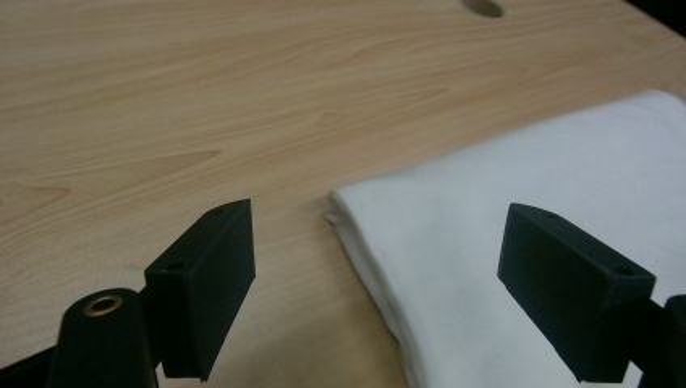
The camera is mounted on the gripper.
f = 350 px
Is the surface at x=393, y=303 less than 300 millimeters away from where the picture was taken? Yes
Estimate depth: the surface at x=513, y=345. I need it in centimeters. About 15.7 centimeters
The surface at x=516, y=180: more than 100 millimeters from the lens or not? Yes
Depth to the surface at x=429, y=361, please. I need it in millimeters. About 146 millimeters
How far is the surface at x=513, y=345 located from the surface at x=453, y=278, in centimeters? About 3.8 centimeters
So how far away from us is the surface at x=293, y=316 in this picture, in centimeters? About 15.2 centimeters
